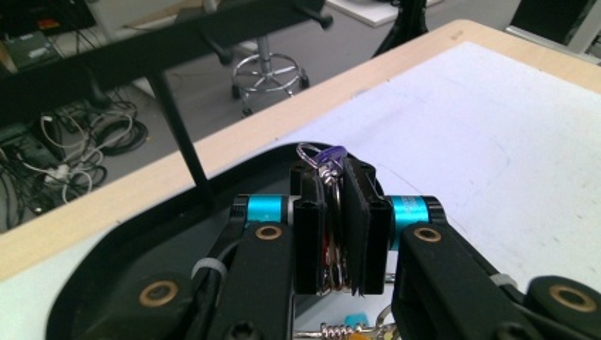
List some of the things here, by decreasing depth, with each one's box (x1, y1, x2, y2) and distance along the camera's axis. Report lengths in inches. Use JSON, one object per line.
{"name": "chrome swivel stool", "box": [232, 37, 309, 116], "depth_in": 56.6}
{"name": "black cable bundle", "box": [92, 118, 147, 156], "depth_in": 55.4}
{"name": "black metal rack", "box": [0, 0, 332, 203], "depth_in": 6.1}

